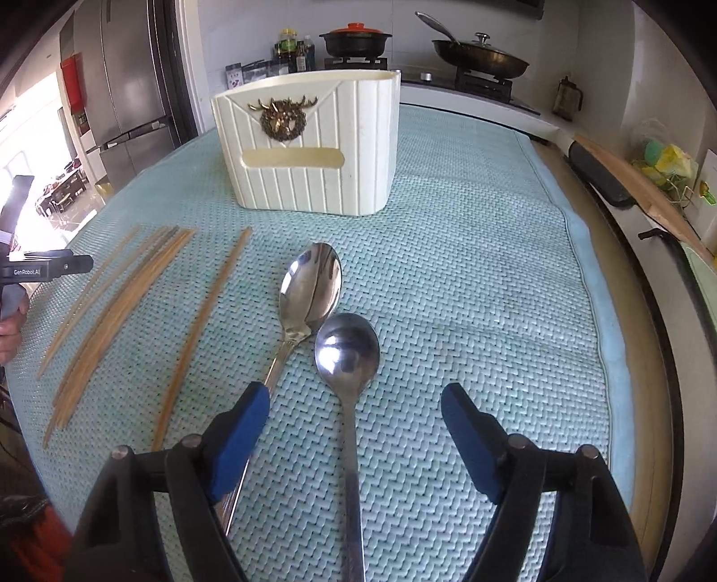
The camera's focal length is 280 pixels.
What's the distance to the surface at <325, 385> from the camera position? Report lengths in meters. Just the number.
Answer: 0.150
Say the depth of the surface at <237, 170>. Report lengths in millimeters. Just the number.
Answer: 218
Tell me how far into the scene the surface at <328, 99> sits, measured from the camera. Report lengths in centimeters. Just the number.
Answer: 15.4
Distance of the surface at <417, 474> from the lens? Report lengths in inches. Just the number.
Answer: 4.7
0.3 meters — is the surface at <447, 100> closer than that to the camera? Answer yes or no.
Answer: no
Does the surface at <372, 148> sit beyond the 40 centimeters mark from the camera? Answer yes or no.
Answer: no
